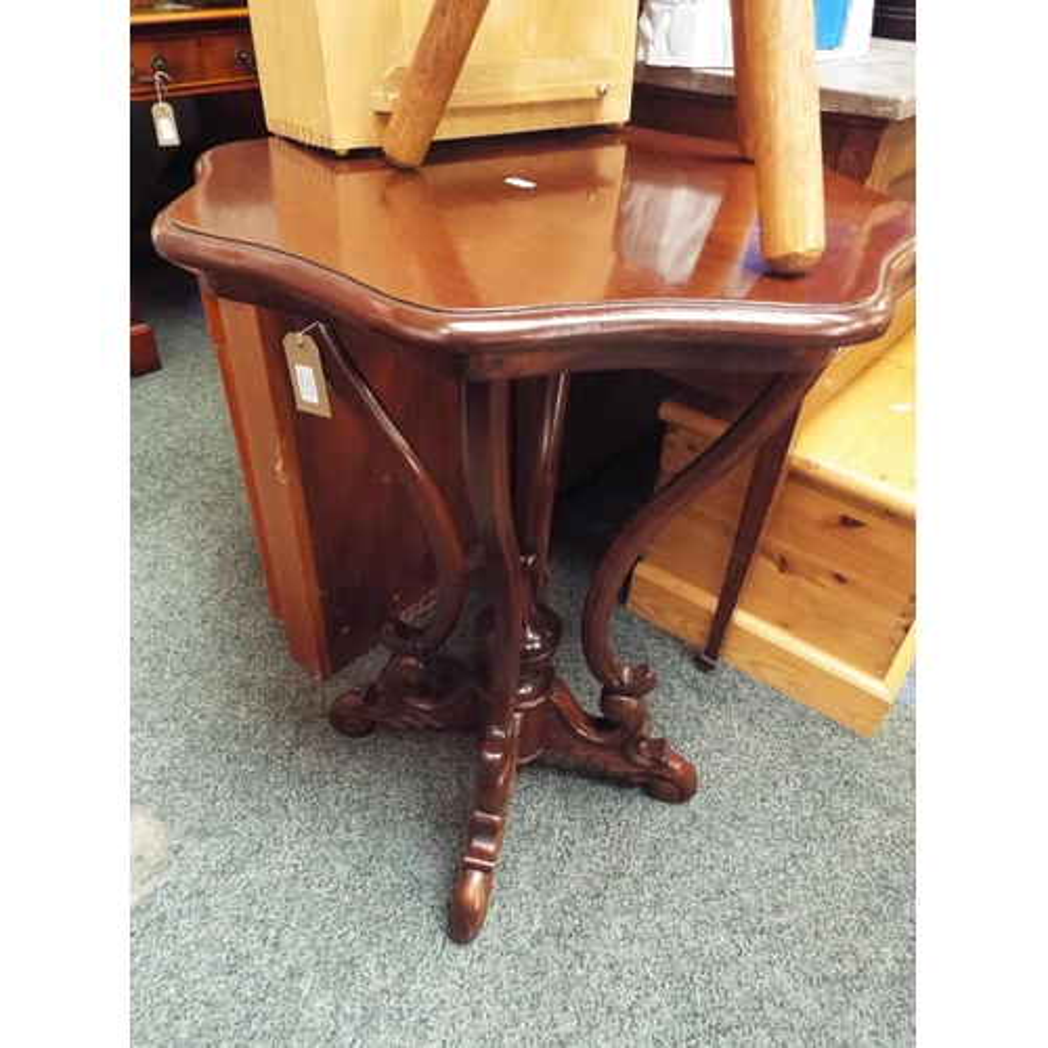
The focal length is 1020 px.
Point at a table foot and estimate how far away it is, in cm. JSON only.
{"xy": [485, 828], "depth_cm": 124.4}
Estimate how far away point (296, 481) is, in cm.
134.1
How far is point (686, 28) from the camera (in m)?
1.300
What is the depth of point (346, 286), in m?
0.791
